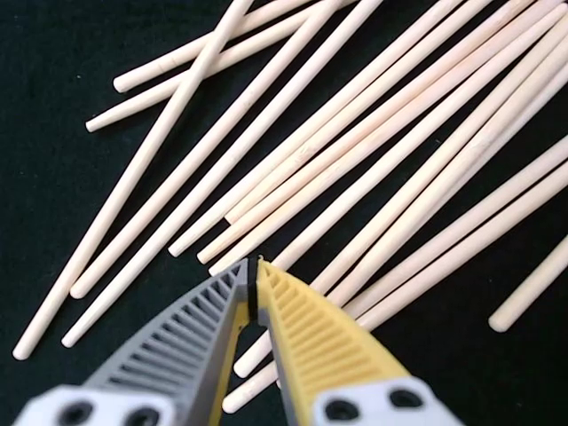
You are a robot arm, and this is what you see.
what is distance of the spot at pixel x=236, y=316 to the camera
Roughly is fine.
About 11 centimetres
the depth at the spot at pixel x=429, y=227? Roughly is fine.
About 13 centimetres
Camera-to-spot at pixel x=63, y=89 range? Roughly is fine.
About 16 centimetres
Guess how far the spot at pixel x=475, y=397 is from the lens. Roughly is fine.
About 13 centimetres
